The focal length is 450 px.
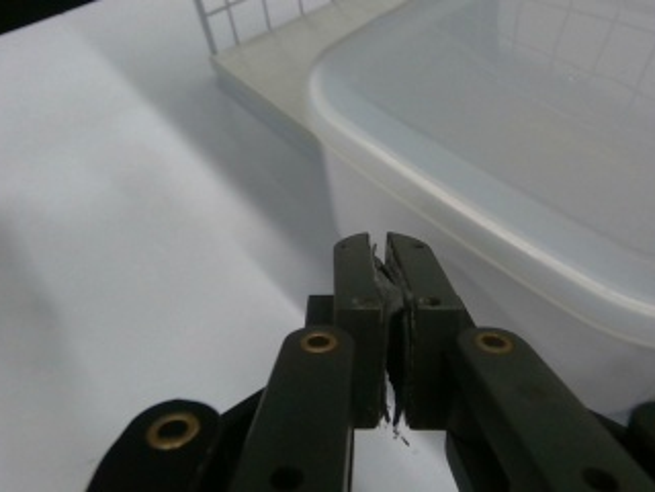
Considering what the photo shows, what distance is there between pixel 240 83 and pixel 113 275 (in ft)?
0.407

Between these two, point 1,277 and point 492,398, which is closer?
point 492,398

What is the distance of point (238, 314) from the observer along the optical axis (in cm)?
17.5

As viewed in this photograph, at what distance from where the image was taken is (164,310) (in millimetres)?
180

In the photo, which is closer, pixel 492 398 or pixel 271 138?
pixel 492 398

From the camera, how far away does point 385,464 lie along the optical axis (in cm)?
13.8

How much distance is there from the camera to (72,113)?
269 millimetres

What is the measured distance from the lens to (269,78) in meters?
0.244

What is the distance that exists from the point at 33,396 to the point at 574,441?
179 millimetres

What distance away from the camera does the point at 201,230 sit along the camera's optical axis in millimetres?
203

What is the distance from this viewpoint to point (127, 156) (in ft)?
0.788

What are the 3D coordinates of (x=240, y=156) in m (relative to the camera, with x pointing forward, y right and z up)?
(0.230, -0.045, 0.046)

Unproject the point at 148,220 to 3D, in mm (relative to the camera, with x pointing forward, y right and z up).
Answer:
(211, -84, 12)

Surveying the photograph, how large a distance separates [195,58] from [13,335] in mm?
198

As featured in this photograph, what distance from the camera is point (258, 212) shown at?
0.207 m

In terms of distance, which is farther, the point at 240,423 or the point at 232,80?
the point at 232,80

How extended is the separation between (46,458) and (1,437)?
0.79 inches
